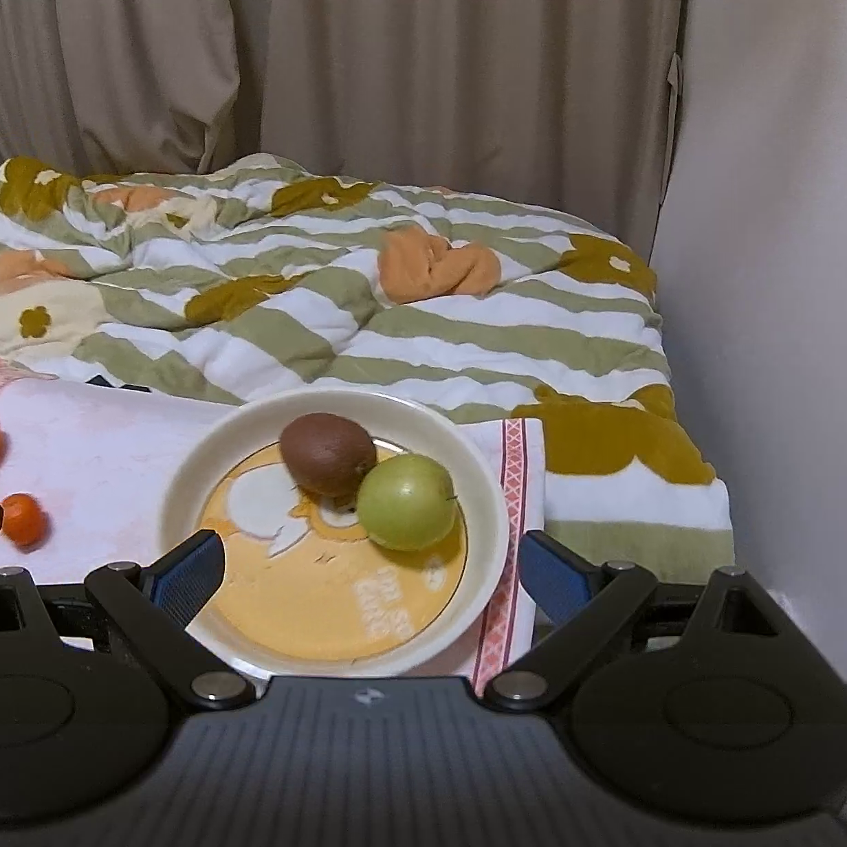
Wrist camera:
Viewed in portrait after a clockwise quarter-turn, does the cream plate located at (210, 460) lie toward the top or bottom? -> Top
Which half, bottom or top, does the cream plate located at (210, 460) occupy after the frame is given a three-quarter turn clockwise? -> Bottom
